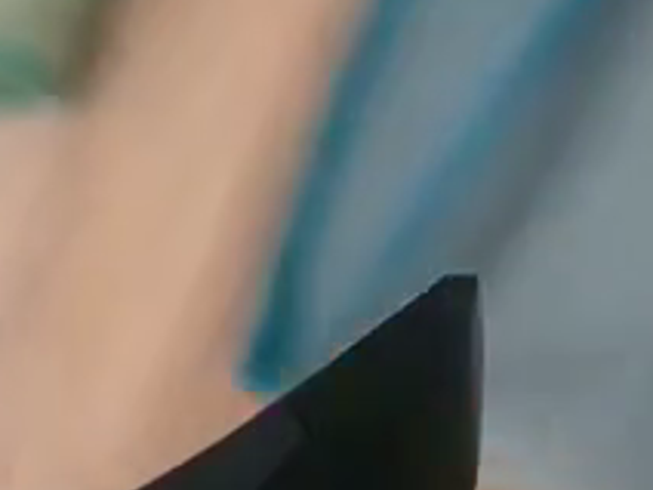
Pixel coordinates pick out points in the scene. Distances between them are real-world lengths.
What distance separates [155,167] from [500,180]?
0.240 ft

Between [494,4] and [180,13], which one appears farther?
[180,13]

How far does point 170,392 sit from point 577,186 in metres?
0.085

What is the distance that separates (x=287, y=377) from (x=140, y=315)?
0.035m

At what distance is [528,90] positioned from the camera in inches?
6.48

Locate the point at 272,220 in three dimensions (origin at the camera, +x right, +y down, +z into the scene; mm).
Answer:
(-9, -5, 189)

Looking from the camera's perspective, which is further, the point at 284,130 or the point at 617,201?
the point at 284,130

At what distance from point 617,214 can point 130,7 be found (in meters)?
0.114

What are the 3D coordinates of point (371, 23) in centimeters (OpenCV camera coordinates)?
(0.9, -4.1, 18.3)

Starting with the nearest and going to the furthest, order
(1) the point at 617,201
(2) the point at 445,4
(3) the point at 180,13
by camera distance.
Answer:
1. (1) the point at 617,201
2. (2) the point at 445,4
3. (3) the point at 180,13

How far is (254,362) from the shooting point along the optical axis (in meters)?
0.186

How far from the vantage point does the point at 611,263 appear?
0.503 feet

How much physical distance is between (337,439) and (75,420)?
0.144 m

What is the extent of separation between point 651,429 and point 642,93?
53 mm

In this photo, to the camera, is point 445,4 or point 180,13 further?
point 180,13

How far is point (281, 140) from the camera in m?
0.190

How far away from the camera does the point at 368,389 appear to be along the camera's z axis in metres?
0.078

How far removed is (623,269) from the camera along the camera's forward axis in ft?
0.498

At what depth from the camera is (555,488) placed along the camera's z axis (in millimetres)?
154

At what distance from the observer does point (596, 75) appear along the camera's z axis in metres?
0.158

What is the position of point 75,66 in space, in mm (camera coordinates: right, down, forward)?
(-50, -38, 218)

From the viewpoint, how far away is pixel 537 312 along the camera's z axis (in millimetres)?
159

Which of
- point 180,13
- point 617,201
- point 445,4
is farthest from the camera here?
point 180,13
